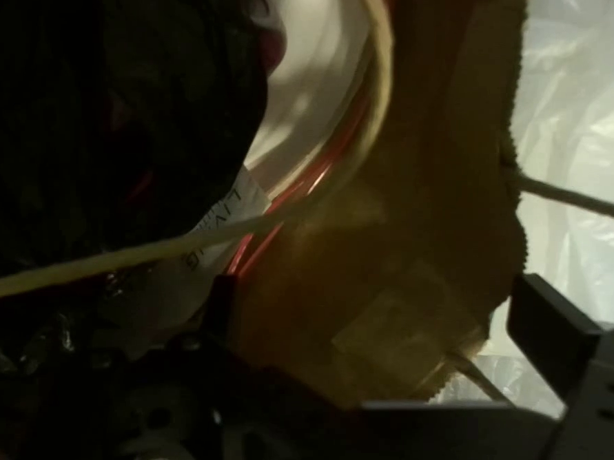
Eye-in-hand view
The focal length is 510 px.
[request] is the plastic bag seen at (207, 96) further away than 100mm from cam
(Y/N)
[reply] Y
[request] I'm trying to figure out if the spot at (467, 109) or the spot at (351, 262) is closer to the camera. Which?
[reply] the spot at (467, 109)
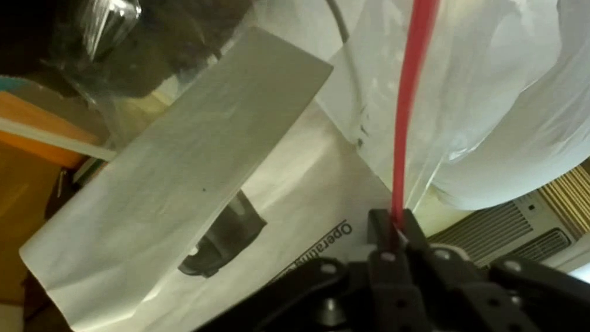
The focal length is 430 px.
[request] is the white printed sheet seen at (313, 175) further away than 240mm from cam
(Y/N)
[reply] N
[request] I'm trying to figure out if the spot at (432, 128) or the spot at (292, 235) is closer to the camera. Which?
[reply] the spot at (292, 235)
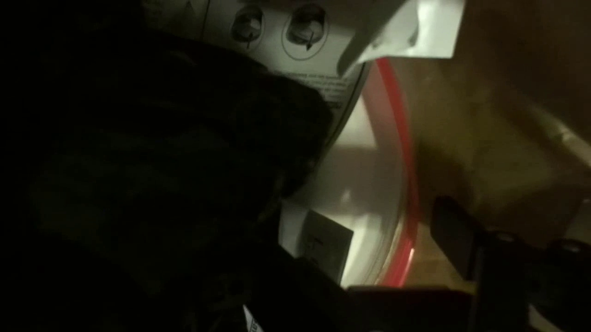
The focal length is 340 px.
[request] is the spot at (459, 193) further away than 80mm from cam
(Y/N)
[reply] Y
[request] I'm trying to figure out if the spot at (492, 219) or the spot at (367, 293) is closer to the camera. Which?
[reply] the spot at (367, 293)
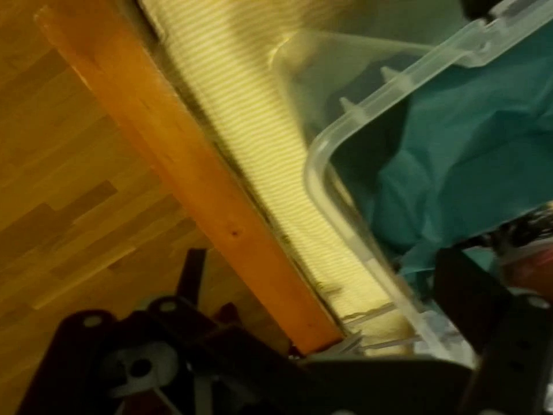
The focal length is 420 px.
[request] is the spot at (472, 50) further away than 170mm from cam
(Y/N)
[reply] Y
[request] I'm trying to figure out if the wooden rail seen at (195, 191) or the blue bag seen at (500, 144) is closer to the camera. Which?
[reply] the blue bag
